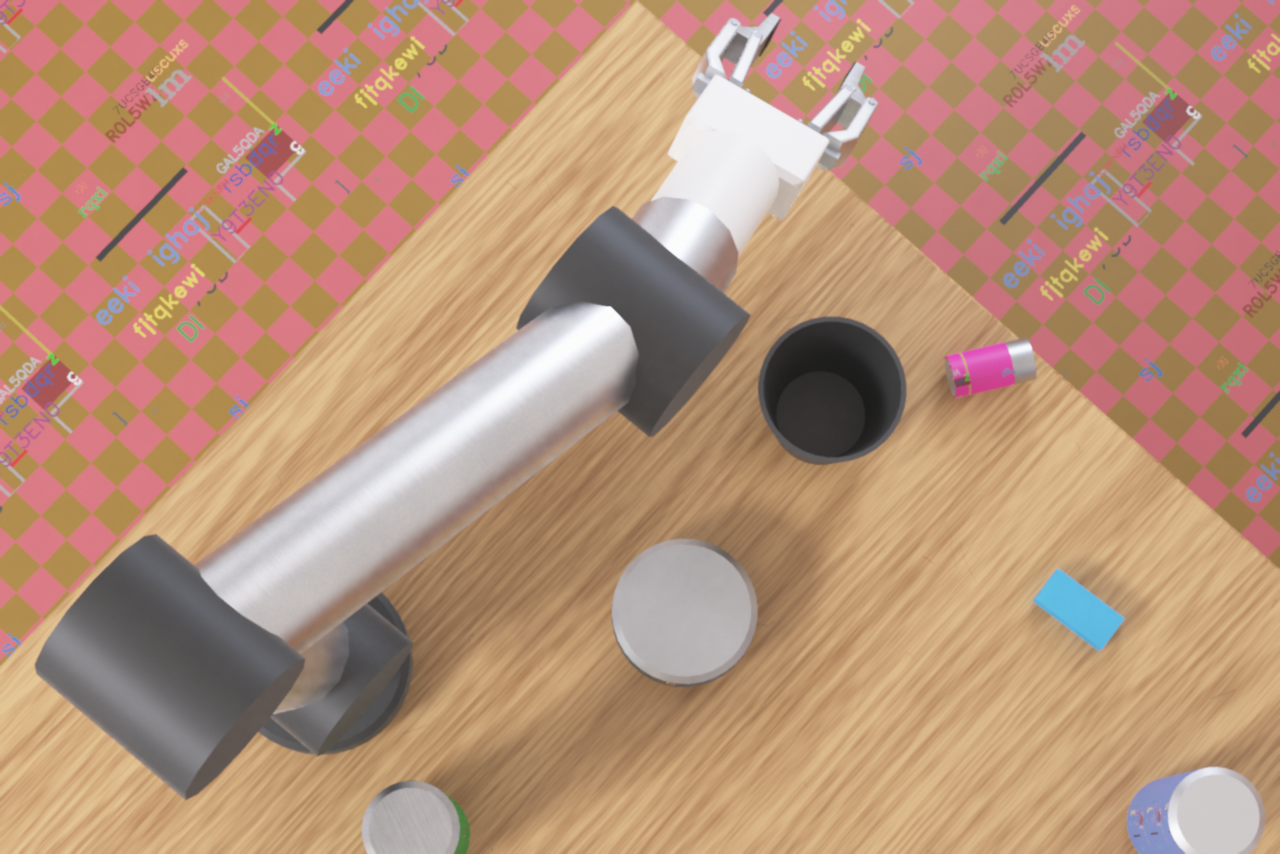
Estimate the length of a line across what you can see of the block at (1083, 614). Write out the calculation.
Real span ≈ 4.9 cm
Opposite edges: (1045, 584), (1111, 635)
Span in the image = √((1111 - 1045)² + (635 - 584)²) = 83 px
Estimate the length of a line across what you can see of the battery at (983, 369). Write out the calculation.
Real span ≈ 5.3 cm
Opposite edges: (947, 378), (1033, 357)
Span in the image = √((1033 - 947)² + (378 - 357)²) = 89 px
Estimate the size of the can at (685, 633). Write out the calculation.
Real span ≈ 8.5 cm
Opposite edges: (685, 539), (685, 686)
Span in the image = 686 - 539 = 147 px
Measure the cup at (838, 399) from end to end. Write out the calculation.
Real span ≈ 8.6 cm
Opposite edges: (794, 326), (870, 452)
Span in the image = √((870 - 794)² + (452 - 326)²) = 147 px
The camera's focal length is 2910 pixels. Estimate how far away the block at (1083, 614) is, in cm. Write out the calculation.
Distance from the camera = focal length · real span / span in the image = 2910 · 4.9 / 83 = 171.8 cm
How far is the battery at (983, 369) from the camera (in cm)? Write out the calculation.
Distance from the camera = focal length · real span / span in the image = 2910 · 5.3 / 89 = 173.3 cm
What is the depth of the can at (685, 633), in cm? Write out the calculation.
Distance from the camera = focal length · real span / span in the image = 2910 · 8.5 / 147 = 168.3 cm
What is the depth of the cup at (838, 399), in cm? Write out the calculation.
Distance from the camera = focal length · real span / span in the image = 2910 · 8.6 / 147 = 170.2 cm
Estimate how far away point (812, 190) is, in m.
1.770
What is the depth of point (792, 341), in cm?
167.5
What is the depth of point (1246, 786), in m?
1.581
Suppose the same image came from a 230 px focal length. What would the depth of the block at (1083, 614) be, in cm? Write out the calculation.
Distance from the camera = focal length · real span / span in the image = 230 · 4.9 / 83 = 13.6 cm
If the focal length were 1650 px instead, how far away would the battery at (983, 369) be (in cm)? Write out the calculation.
Distance from the camera = focal length · real span / span in the image = 1650 · 5.3 / 89 = 98.3 cm
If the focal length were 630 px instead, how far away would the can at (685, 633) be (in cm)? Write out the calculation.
Distance from the camera = focal length · real span / span in the image = 630 · 8.5 / 147 = 36.4 cm
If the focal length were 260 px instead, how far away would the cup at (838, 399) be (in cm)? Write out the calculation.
Distance from the camera = focal length · real span / span in the image = 260 · 8.6 / 147 = 15.2 cm
